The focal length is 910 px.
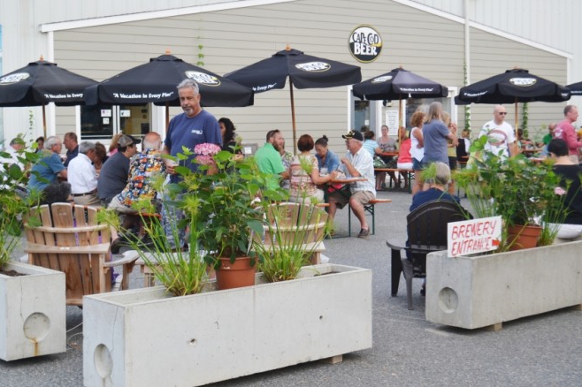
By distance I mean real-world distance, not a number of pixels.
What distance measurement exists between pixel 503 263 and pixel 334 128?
13532mm

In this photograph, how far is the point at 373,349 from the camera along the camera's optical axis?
6101 mm

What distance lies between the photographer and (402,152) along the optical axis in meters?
17.1

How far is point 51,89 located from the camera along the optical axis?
38.9 feet

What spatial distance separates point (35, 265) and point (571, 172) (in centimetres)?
450

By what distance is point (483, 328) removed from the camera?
6.61 meters

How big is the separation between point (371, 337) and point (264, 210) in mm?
1247

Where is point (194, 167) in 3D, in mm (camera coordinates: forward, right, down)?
(6999, -748, -202)

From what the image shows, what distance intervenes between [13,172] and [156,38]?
11.2 metres

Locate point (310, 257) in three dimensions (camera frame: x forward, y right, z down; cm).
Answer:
(633, 14, 45)

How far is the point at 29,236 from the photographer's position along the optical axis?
6.54m

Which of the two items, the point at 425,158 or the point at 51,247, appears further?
the point at 425,158

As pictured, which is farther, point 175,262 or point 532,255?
point 532,255

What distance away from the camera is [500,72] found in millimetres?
23029

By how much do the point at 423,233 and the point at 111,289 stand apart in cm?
246

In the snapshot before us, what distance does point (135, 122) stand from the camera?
17.0 metres

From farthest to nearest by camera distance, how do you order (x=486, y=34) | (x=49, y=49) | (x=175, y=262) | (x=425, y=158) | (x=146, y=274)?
(x=486, y=34) → (x=49, y=49) → (x=425, y=158) → (x=146, y=274) → (x=175, y=262)

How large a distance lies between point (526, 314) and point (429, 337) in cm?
91

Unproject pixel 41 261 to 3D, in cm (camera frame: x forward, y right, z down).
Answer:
(661, -183, 50)

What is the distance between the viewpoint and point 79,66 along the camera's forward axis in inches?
630

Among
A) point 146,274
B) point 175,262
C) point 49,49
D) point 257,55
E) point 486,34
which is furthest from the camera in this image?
point 486,34

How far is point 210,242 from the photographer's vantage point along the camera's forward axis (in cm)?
521

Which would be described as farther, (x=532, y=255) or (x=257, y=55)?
(x=257, y=55)
